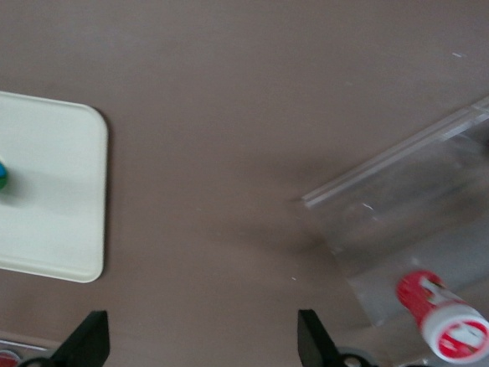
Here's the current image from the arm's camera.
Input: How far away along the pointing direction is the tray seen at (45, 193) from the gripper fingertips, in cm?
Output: 31.4
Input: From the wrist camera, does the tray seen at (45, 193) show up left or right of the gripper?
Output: left
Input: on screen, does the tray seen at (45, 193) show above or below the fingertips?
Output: above
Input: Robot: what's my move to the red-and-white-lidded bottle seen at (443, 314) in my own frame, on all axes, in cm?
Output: right 21.2, then down 6.9, then forward 13.5
